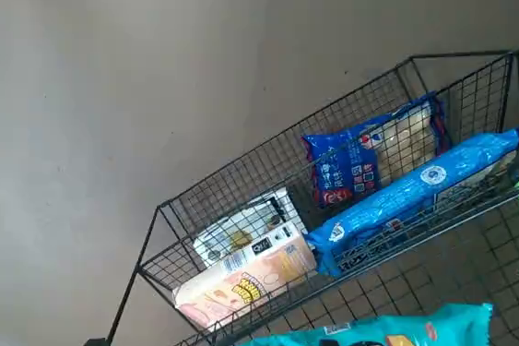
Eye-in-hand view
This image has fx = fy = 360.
sensor-to-beige box located at [277, 257] distance: 37.6 cm
real length of the beige box located at [277, 257]: 15.3 cm
